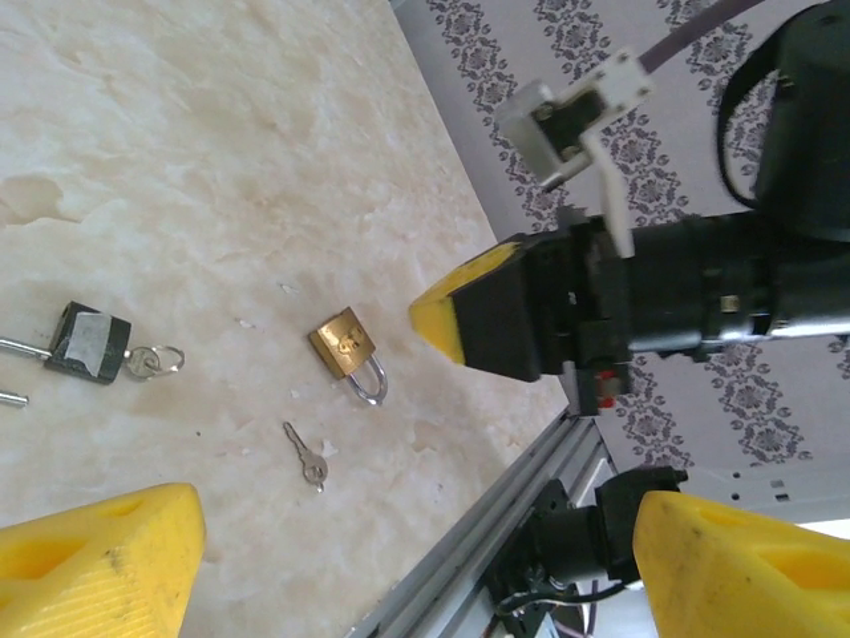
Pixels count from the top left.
**Turned upside down by a half turn, would the image show the dark padlock at (90, 340) in its left half?
[A] yes
[B] no**
B

**If a cursor moved straight across the picture from left to right, would it pass the dark padlock at (90, 340) before the brass padlock at (345, 348)?
[A] yes
[B] no**
A

